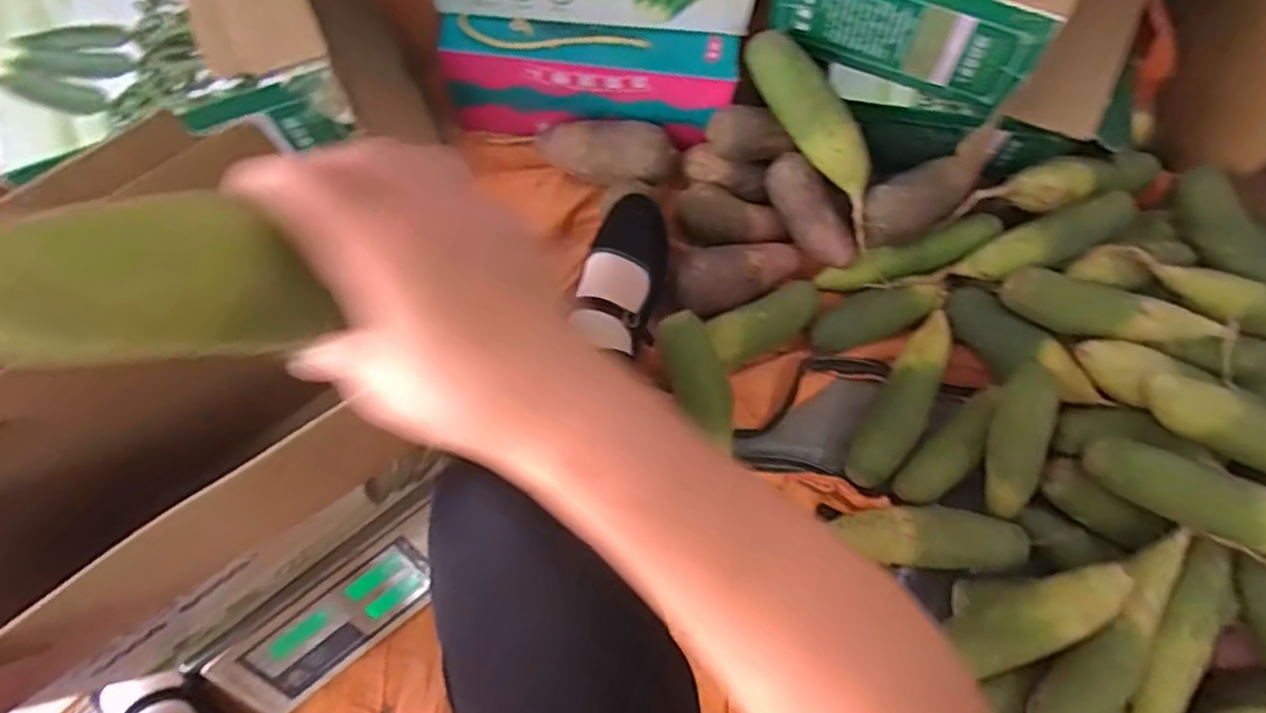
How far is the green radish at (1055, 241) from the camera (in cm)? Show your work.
Edge pixels: (950, 273), (1136, 202)
Physical size: about 21.8 cm
Size in pixels = sqrt((1136 - 950)^2 + (273 - 202)^2) = 199 px
Focal length: about 660 px
Distance = focal length * physical size / size in pixels = 660 * 21.8 / 199 = 72.3 cm
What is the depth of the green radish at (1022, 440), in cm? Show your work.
Edge pixels: (1037, 362), (998, 517)
Physical size: about 16.4 cm
Size in pixels = sqrt((1037 - 998)^2 + (517 - 362)^2) = 160 px
Distance = focal length * physical size / size in pixels = 660 * 16.4 / 160 = 67.6 cm
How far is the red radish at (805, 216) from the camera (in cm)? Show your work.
Edge pixels: (781, 155), (845, 265)
Physical size: about 14.5 cm
Size in pixels = sqrt((845 - 781)^2 + (265 - 155)^2) = 127 px
Distance = focal length * physical size / size in pixels = 660 * 14.5 / 127 = 75.4 cm
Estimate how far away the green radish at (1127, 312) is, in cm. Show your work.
Edge pixels: (1004, 279), (1222, 336)
Physical size: about 22.9 cm
Size in pixels = sqrt((1222 - 1004)^2 + (336 - 279)^2) = 225 px
Distance = focal length * physical size / size in pixels = 660 * 22.9 / 225 = 67.2 cm
